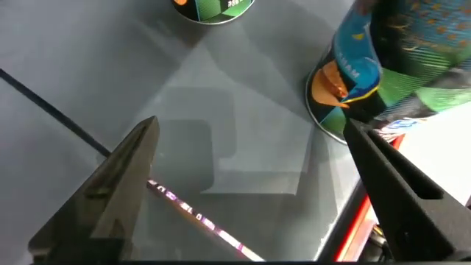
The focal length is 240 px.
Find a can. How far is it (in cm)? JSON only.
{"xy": [210, 12], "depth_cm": 17.0}
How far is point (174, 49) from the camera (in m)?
0.178
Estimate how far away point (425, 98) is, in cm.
9.3
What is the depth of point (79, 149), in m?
0.157
